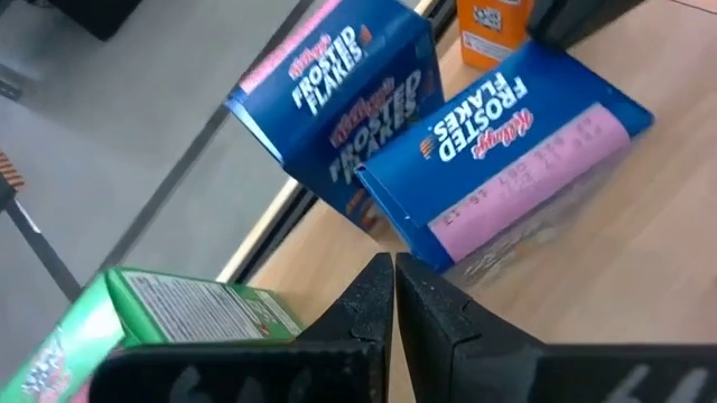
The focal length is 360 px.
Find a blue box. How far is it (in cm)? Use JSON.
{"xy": [482, 179], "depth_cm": 9.4}
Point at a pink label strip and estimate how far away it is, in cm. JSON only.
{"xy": [594, 134], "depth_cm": 9.0}
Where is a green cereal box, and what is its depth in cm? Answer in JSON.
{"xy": [140, 307], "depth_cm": 12.3}
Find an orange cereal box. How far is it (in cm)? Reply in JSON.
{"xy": [491, 18], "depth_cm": 19.4}
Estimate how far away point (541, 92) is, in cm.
9.7
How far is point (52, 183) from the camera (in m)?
1.749
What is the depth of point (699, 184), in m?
0.187
